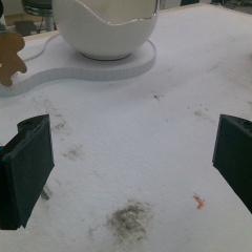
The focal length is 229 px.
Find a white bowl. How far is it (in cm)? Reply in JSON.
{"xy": [105, 28], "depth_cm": 25.4}
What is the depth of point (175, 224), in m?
0.154
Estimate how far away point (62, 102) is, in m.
0.254
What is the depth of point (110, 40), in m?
0.267
